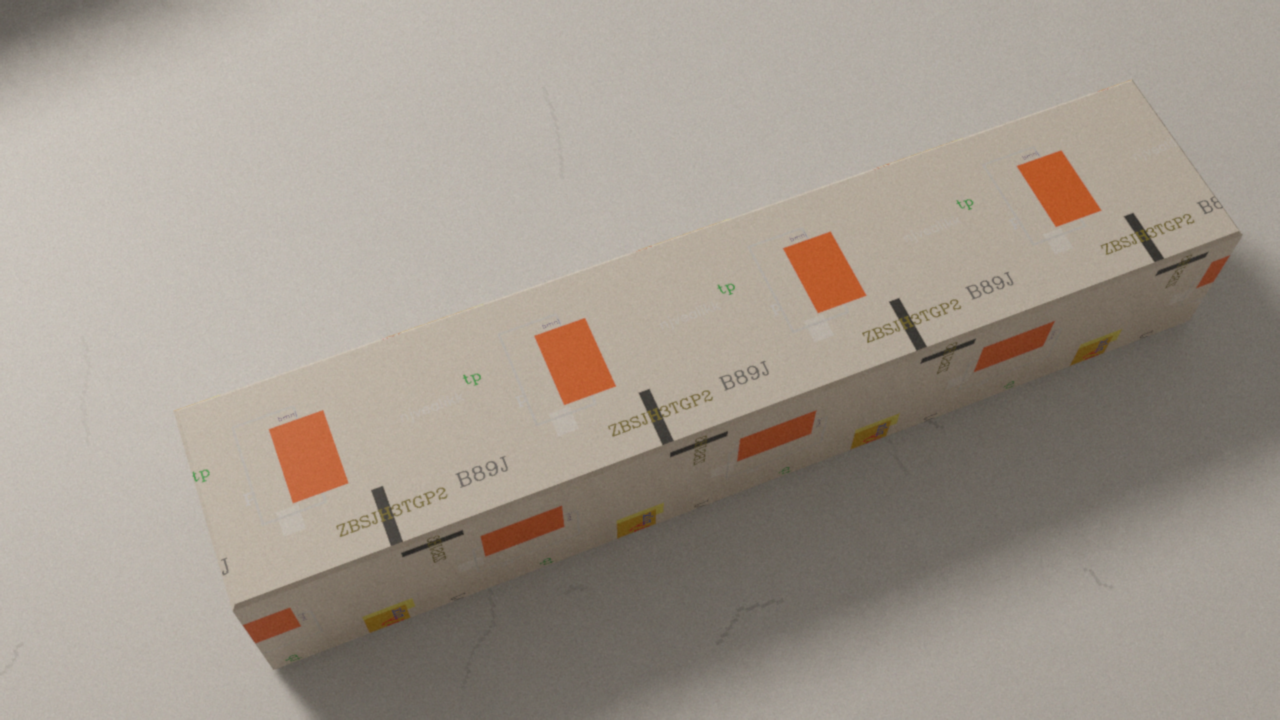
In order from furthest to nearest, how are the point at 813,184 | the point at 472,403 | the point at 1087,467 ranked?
1. the point at 813,184
2. the point at 1087,467
3. the point at 472,403

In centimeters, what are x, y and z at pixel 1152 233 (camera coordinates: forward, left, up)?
(29.9, -10.0, 2.5)

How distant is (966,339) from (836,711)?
0.243ft

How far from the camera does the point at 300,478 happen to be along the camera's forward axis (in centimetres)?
27.4

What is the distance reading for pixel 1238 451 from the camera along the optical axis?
315mm

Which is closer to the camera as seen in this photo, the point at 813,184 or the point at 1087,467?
the point at 1087,467

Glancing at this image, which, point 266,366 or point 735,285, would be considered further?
point 266,366

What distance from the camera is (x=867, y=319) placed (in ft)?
0.95

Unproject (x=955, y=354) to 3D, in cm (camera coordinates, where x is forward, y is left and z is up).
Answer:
(29.3, -6.0, 0.1)

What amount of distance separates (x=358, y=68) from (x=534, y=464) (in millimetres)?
133

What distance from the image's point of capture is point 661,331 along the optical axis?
0.946 ft

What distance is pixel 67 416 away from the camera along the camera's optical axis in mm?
319

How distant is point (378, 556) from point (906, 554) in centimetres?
10.5

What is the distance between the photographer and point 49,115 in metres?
0.36

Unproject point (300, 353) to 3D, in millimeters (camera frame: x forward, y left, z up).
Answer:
(326, 72, 1)

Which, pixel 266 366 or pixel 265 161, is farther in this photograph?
pixel 265 161

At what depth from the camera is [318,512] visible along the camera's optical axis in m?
0.27

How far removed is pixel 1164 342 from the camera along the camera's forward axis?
32.7 centimetres

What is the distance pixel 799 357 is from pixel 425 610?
87mm

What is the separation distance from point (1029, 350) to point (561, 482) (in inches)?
3.95

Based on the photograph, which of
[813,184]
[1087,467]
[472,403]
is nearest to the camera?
[472,403]

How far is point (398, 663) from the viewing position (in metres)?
0.29

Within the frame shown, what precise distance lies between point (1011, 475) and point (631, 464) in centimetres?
8.5
